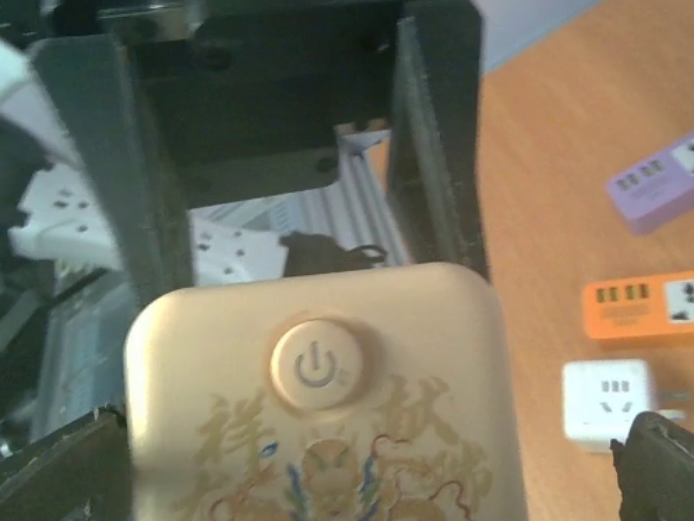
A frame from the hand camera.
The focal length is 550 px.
> Which has the larger distance to the camera, the surface at 341,73 or the surface at 52,166?
the surface at 52,166
> Which has the larger distance to the camera, the surface at 233,127 or the surface at 532,77?
the surface at 532,77
> Which has the larger distance to the camera, the surface at 557,222 or the surface at 76,17?
the surface at 557,222
> Estimate the distance from the camera to the surface at 43,180.
15.9 inches
> Could you work out the distance between the surface at 532,77 and the surface at 76,17?
22.8 inches
> Length of the straight line joining the surface at 341,73 and the surface at 557,222?
16.6 inches
